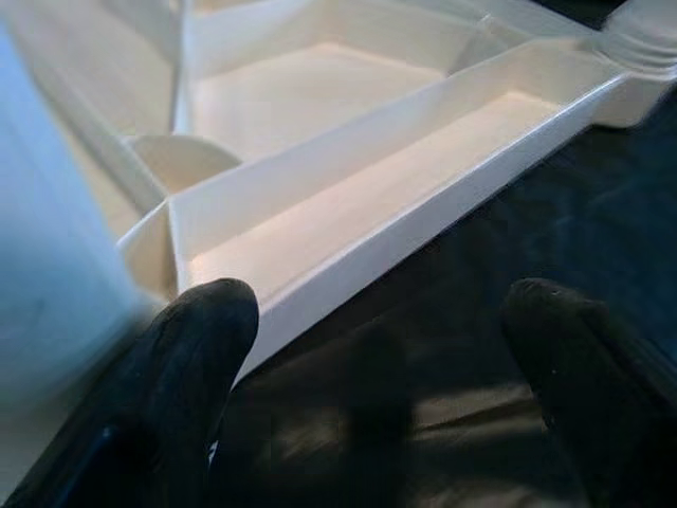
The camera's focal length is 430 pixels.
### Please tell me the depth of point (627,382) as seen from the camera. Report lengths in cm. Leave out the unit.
6.6

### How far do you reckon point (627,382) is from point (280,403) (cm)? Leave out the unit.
10.5

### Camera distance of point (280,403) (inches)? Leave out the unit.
5.6

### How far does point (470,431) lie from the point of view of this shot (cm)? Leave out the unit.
14.2

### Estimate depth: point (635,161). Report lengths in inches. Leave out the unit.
9.5

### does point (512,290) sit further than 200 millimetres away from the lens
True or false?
false

